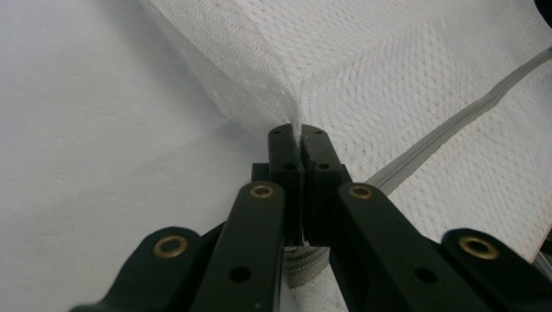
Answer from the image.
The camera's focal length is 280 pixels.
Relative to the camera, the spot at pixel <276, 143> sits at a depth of 9.8 centimeters.
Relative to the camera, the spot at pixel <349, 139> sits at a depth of 16.2 centimeters.
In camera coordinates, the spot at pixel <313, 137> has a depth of 10.4 centimeters.
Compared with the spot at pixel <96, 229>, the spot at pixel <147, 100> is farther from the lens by 2.3 centimeters.
